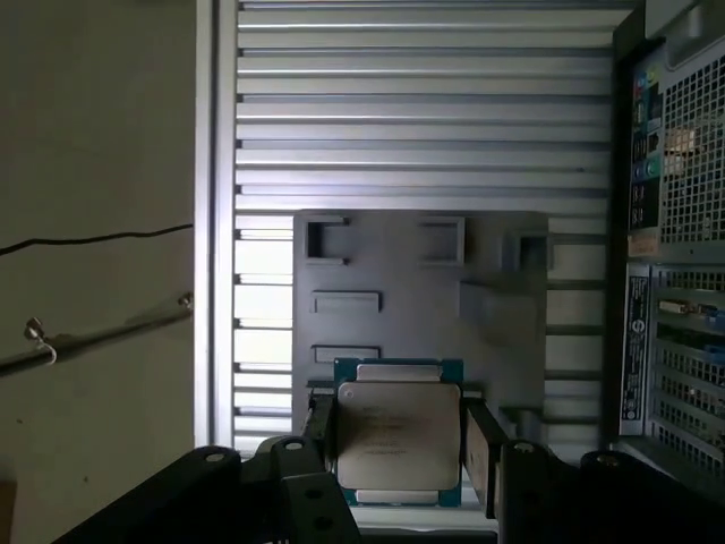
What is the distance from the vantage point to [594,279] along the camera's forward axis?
38.4 cm

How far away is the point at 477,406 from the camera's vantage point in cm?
15.4

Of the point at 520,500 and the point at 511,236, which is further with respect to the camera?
the point at 511,236

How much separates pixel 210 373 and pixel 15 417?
1.275 m

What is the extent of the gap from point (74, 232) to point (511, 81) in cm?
127.1

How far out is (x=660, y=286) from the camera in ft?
1.146

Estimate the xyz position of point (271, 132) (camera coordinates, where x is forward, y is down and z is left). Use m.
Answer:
(0.391, -0.127, 0.081)

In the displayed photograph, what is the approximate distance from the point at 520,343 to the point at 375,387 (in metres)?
0.263

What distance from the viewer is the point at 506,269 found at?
36.8 centimetres

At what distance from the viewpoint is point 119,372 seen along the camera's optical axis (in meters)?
1.259

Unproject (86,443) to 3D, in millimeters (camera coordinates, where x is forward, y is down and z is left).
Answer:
(1274, 478, 797)

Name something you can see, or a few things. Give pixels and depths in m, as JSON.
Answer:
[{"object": "clamped cpu", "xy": [399, 435], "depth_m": 0.156}]

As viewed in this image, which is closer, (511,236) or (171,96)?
(511,236)

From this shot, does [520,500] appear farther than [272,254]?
No

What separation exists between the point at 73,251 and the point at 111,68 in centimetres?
51.6

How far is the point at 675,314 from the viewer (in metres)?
0.331

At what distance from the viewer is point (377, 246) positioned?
38.5 cm

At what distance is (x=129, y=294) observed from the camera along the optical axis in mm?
1245
